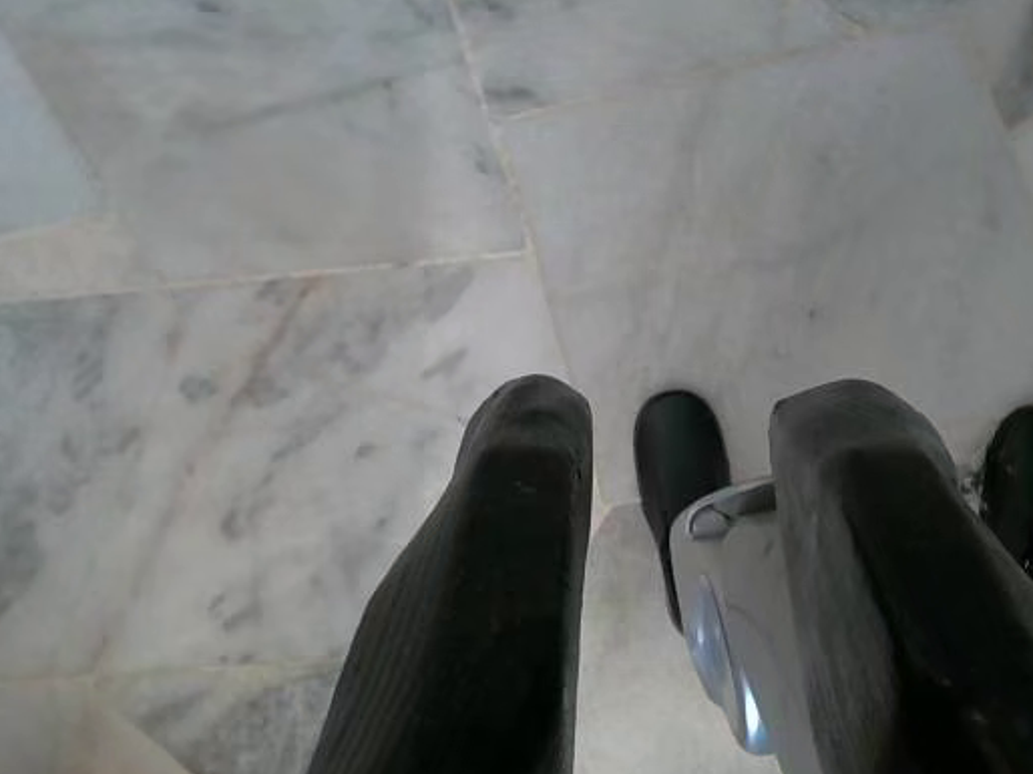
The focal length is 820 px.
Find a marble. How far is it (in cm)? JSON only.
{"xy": [810, 220], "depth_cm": 63.9}
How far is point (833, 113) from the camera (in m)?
0.636
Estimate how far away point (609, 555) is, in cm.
65.5
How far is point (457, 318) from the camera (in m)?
0.650
